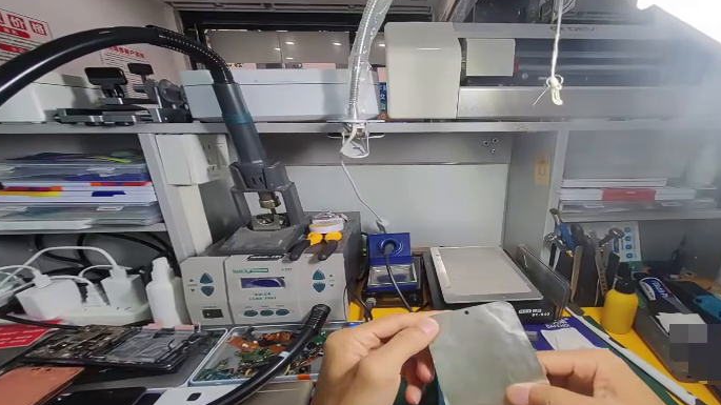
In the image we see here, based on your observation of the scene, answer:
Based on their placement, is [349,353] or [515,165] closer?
[349,353]

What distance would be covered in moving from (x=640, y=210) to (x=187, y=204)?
673 mm

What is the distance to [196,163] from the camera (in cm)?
49.4

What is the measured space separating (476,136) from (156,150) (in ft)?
1.593

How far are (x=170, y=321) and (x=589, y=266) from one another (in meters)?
0.570

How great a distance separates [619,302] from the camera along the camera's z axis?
0.381 metres

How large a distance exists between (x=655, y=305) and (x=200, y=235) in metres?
0.666

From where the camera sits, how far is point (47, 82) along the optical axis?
510 millimetres

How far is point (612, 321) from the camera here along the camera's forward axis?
1.286 ft

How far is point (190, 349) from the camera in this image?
44.0 centimetres

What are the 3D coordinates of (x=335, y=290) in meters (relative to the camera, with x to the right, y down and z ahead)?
(-0.027, 0.147, 0.441)

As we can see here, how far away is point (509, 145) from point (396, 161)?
215 mm

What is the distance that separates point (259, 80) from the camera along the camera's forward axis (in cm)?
41.9

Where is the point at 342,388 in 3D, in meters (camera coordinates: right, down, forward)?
(-0.009, 0.148, 0.212)

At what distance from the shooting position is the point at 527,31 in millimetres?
401

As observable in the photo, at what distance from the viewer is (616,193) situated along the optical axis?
16.48 inches

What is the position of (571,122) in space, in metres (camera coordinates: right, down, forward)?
(0.278, -0.139, 0.397)

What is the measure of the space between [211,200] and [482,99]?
484 millimetres

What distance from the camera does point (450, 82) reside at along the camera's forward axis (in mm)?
381
